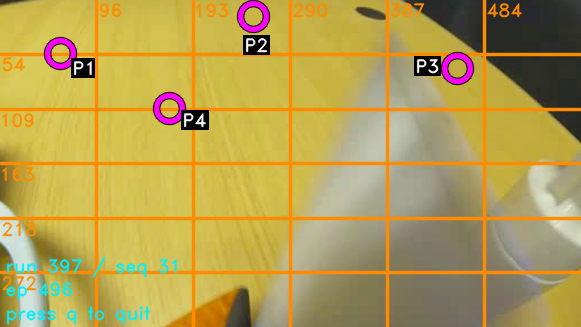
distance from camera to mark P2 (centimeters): 43.5
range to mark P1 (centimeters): 31.6
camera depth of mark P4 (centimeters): 27.9
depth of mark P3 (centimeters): 42.6
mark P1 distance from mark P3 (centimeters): 48.2
